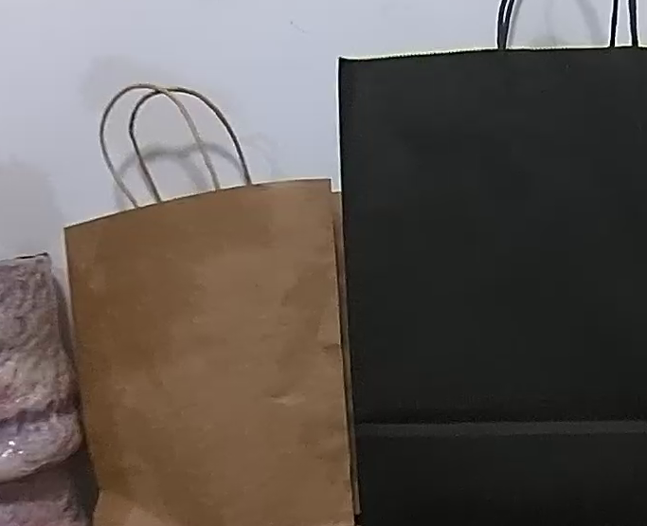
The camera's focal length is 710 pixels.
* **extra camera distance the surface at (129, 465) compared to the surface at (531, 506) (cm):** 12.0
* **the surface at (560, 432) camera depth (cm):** 34.4
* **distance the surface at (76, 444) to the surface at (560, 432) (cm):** 33.4
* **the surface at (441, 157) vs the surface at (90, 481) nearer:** surface at (441, 157)
